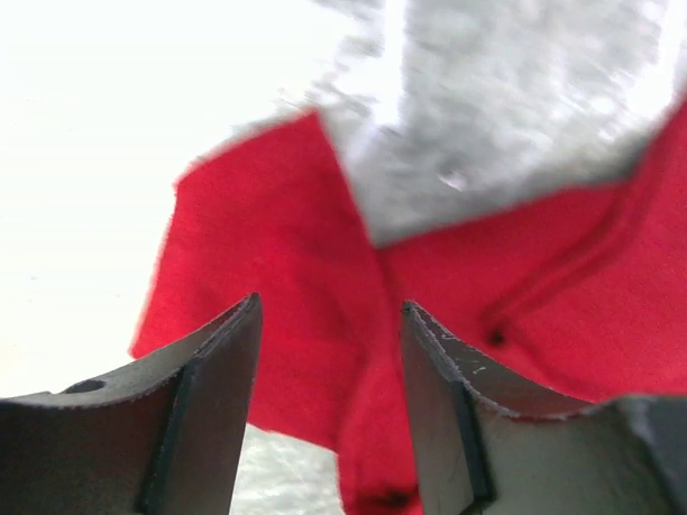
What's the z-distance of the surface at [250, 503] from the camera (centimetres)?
27.9

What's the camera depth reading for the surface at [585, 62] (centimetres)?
17.0

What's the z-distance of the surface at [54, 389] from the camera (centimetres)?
22.2

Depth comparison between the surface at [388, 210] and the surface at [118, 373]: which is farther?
surface at [388, 210]

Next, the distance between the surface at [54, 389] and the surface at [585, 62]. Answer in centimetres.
28.6

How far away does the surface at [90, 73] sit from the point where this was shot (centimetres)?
15.7

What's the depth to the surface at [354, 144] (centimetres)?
17.7

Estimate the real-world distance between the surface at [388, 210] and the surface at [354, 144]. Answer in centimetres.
3.3

